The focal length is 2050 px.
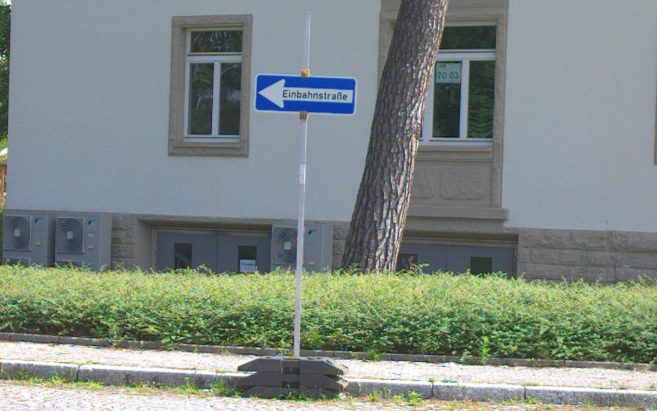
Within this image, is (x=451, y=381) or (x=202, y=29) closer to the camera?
(x=451, y=381)

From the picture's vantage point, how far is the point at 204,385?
1626 cm

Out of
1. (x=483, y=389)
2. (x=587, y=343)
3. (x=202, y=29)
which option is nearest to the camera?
(x=483, y=389)

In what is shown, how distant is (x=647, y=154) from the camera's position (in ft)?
96.7

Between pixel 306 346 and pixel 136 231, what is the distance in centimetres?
1636

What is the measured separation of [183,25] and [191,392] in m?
18.0

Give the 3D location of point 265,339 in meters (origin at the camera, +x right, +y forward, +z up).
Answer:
(-0.55, 18.06, -1.17)

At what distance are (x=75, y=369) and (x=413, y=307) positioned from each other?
3300 millimetres

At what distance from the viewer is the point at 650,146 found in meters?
29.5

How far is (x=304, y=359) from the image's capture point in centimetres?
1787

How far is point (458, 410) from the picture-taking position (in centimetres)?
1542

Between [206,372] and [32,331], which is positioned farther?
[32,331]

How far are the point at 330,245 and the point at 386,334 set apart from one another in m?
13.6

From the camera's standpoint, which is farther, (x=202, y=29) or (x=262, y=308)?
(x=202, y=29)

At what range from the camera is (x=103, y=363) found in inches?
660

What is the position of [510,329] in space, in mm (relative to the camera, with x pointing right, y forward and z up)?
(1595, 18001, -1079)

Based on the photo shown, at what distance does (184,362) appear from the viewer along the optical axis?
17036 millimetres

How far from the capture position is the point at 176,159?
3372 centimetres

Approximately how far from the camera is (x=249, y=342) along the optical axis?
18029 millimetres

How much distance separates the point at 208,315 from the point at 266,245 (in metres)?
14.9

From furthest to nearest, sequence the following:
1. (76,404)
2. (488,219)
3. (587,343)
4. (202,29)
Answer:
(202,29)
(488,219)
(587,343)
(76,404)

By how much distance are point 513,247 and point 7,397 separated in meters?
17.1

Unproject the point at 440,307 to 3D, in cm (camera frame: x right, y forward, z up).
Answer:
(99, 1815, -90)
